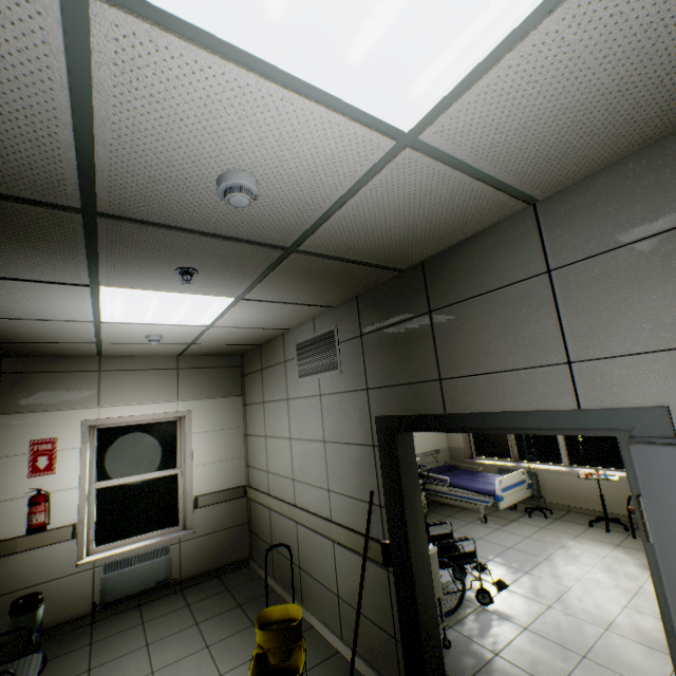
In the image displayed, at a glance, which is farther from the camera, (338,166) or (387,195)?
(387,195)

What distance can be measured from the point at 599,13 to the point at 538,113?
1.06 feet

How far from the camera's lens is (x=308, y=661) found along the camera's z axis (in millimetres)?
3152

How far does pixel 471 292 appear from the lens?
2170 mm

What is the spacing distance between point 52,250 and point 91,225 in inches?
15.0

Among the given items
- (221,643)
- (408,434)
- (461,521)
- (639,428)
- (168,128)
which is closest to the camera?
(168,128)

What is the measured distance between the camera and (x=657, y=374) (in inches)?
56.3

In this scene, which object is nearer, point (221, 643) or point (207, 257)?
point (207, 257)

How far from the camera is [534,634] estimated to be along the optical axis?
321 cm

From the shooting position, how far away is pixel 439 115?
1.19 meters

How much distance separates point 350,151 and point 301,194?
0.33 meters

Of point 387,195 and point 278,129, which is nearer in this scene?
point 278,129

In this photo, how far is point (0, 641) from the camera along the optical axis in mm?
3711

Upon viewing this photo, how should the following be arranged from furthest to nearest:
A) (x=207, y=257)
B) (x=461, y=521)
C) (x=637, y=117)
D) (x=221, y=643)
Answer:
(x=461, y=521) > (x=221, y=643) > (x=207, y=257) > (x=637, y=117)

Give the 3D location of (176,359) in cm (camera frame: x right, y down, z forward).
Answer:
(-252, 34, 529)

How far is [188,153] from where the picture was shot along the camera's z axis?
124 centimetres

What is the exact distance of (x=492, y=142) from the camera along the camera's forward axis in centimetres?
134

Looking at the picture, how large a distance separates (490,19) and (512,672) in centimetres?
423

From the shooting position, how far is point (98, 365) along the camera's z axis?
4.72 metres

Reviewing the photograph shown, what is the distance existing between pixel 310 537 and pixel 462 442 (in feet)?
17.2

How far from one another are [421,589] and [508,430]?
1.53 metres

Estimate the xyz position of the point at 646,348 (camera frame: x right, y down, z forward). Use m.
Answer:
(1.33, 0.04, 1.46)

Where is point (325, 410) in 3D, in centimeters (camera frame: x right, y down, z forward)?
(-13, 77, 358)
